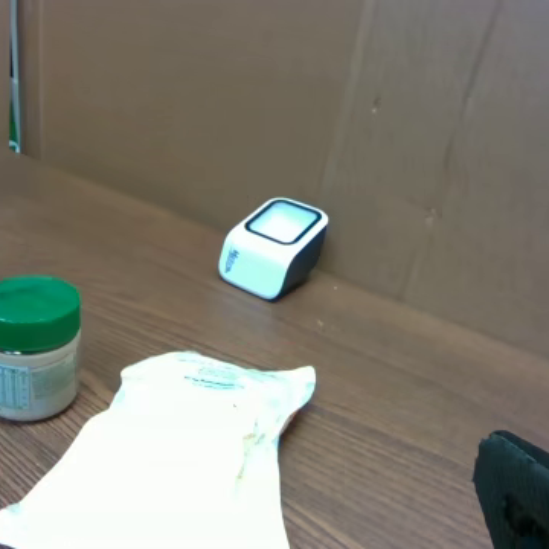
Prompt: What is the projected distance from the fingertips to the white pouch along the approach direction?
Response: 0.141 m

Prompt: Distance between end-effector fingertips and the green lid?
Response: 0.274 m

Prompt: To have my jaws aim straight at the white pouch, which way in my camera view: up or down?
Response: down

